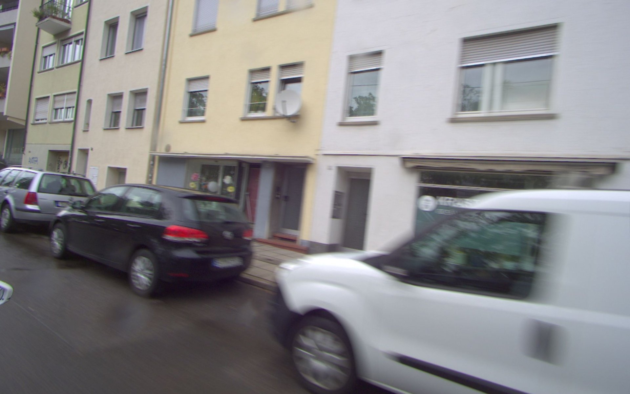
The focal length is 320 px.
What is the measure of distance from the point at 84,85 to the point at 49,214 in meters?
11.2

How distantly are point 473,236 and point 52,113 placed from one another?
22204mm

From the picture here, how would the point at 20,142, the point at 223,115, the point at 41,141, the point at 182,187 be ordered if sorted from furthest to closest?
the point at 20,142, the point at 41,141, the point at 182,187, the point at 223,115

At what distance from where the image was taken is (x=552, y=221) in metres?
1.98

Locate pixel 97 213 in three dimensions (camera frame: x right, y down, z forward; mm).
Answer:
(-3542, 124, 5249)

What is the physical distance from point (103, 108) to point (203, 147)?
6.80 meters

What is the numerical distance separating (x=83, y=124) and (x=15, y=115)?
36.4 feet

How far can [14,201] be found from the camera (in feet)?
22.7

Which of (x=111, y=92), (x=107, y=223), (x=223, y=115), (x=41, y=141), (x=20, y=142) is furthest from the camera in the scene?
(x=20, y=142)

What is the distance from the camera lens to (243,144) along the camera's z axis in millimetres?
10101

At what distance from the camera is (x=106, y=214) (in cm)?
502

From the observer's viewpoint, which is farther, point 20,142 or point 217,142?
point 20,142

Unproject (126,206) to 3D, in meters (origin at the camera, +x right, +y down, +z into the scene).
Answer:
(-2.94, 0.01, 5.02)

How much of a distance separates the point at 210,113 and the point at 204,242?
7.70 meters

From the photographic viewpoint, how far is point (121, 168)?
13.9 meters

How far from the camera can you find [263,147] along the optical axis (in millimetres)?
9685

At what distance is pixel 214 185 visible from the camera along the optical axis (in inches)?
426

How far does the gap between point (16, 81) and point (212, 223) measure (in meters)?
25.9

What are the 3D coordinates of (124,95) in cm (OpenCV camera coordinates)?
(-794, -439, 1342)

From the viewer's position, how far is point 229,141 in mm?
10416

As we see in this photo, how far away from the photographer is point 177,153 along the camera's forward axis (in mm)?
11037
